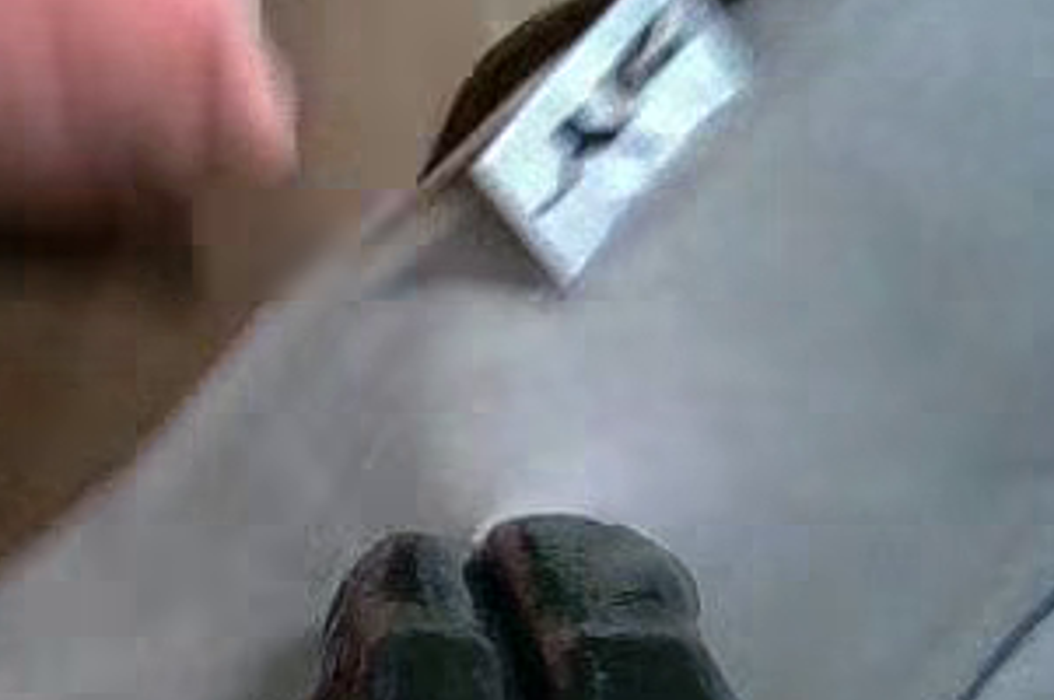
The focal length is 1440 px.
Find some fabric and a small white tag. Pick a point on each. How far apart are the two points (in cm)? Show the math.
Fabric: pixel (947, 330), depth ≈ 13.7 cm
Small white tag: pixel (660, 64), depth ≈ 12.9 cm
Difference in the image plane ≈ 3.7 cm
Depth difference = 13.7 - 12.9 = 0.8 cm
Total distance = √(difference in the image plane² + depth difference²) = √(3.7² + 0.8²) = 3.8 cm
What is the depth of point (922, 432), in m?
0.137
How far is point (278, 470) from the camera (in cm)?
12.7
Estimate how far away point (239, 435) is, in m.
0.133
